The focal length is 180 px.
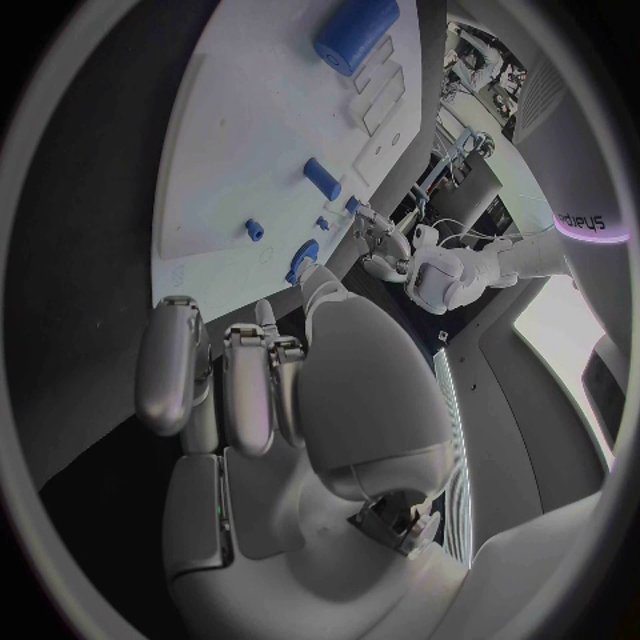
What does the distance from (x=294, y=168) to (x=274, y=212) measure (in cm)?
4.0

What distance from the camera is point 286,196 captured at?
15.8 centimetres

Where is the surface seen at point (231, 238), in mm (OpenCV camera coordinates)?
(-73, -57, 140)

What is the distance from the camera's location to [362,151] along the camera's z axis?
0.666 ft

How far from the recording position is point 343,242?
452 millimetres

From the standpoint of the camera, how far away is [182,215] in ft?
0.288

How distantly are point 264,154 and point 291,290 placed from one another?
1.001 feet

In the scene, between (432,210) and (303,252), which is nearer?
(303,252)

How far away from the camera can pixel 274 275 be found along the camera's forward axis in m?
0.282

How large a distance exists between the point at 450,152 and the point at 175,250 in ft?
5.574

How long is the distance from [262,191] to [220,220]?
0.128 feet

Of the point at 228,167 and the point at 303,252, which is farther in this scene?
the point at 303,252

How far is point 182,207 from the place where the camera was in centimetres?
8.4

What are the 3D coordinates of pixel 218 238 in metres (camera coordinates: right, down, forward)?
(-0.079, -0.053, 0.128)

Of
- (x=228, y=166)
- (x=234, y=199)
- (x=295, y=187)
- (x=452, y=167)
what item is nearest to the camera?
(x=228, y=166)

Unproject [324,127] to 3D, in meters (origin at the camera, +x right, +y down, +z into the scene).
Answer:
(0.008, -0.140, 0.128)

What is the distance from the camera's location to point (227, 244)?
0.464 feet

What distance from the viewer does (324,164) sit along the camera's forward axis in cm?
16.7

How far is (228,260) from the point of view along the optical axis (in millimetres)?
174

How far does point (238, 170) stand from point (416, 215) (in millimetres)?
1920

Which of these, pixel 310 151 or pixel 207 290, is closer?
pixel 310 151

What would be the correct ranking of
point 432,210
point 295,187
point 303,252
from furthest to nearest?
1. point 432,210
2. point 303,252
3. point 295,187

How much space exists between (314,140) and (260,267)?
14.7 centimetres
